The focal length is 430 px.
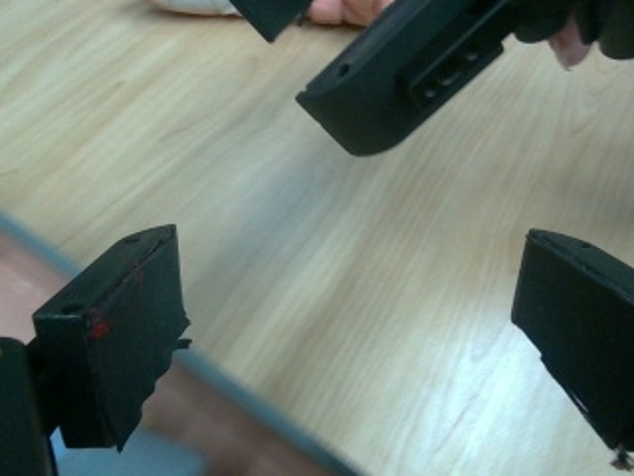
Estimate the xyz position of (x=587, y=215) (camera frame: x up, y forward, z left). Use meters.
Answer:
(0.014, 0.269, -0.168)

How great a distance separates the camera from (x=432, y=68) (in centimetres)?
10.6

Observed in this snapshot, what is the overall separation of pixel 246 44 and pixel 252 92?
5.0 centimetres

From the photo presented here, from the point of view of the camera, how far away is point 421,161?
28.0 cm

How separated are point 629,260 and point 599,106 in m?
0.128

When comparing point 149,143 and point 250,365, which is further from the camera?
point 149,143

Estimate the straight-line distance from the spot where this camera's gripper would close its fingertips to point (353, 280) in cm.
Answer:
12.5

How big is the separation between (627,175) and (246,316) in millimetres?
264

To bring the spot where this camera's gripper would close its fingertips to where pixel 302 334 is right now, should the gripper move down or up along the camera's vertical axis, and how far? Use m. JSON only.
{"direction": "down", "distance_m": 0.043}

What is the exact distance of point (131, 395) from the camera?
0.076 metres

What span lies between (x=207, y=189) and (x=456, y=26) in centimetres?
18.4

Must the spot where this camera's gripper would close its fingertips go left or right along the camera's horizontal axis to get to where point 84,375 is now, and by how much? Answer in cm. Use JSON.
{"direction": "left", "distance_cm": 4.4}

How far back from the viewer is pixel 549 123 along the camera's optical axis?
1.000 feet

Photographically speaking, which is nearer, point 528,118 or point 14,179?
point 14,179

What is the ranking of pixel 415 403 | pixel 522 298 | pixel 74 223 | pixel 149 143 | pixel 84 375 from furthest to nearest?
pixel 149 143 > pixel 74 223 > pixel 415 403 > pixel 522 298 > pixel 84 375

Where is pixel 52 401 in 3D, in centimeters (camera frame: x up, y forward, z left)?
(-2.5, 6.5, 4.1)

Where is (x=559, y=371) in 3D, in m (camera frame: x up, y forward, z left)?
(-0.027, 0.086, -0.048)

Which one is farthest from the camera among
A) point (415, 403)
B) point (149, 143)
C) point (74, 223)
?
point (149, 143)

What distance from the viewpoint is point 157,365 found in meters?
0.085

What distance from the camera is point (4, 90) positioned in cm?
28.3

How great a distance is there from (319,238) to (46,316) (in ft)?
0.617

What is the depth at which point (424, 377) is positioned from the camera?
8.42 inches

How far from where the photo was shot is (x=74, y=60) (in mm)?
300

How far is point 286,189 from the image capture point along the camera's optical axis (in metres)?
0.261

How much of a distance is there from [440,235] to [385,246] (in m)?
0.035

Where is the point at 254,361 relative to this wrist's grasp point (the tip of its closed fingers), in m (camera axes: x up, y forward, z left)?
(-0.055, 0.098, 0.039)

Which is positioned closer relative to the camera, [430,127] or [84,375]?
[84,375]
